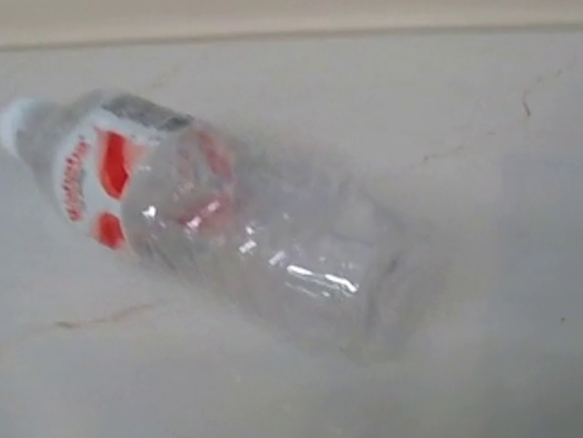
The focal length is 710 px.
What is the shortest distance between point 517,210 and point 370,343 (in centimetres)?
9.8

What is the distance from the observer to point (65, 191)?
0.993 ft

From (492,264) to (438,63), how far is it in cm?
16.0

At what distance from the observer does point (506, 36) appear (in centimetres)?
42.4

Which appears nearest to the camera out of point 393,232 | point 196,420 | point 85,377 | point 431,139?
point 393,232

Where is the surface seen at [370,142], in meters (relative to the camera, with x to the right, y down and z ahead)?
(0.042, -0.040, 0.369)

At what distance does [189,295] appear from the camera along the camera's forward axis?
31.0 cm

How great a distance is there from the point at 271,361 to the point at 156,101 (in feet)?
0.68

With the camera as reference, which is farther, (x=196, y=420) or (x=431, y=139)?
(x=431, y=139)

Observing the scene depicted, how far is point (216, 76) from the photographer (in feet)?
1.43

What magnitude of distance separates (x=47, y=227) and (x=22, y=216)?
0.061 ft

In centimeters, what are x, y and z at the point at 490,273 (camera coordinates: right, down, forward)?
(8.4, 2.3, 29.4)

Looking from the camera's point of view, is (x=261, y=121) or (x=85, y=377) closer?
(x=85, y=377)

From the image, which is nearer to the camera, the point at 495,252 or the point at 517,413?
the point at 517,413

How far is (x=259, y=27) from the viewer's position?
1.606ft

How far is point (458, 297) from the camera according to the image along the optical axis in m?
0.29

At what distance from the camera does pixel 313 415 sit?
10.16 inches

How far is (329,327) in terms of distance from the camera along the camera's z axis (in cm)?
26.4

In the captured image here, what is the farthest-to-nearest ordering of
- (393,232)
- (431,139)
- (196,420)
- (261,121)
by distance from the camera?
(261,121) → (431,139) → (196,420) → (393,232)

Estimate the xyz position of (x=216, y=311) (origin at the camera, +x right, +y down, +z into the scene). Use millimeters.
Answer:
(-32, 39, 301)

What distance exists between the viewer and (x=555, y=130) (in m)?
0.35

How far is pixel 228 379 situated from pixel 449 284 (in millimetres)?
99

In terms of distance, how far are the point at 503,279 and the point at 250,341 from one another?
109 mm
